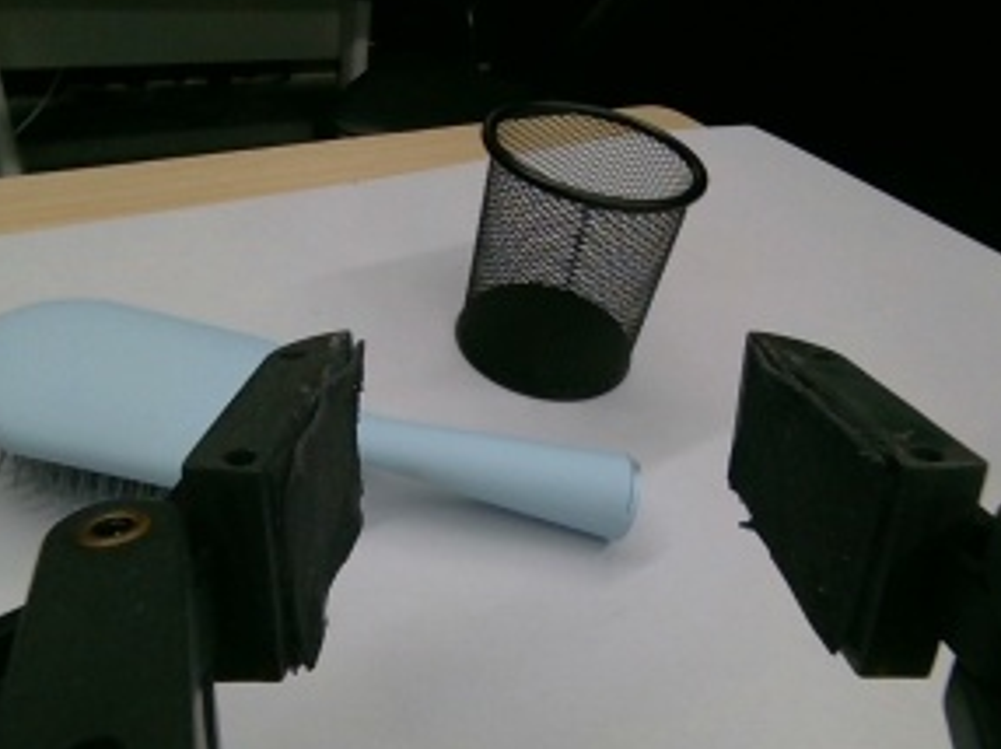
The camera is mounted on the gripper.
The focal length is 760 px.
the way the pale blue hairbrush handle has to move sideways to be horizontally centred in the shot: right.
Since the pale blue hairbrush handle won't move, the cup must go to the left in the image to meet it.
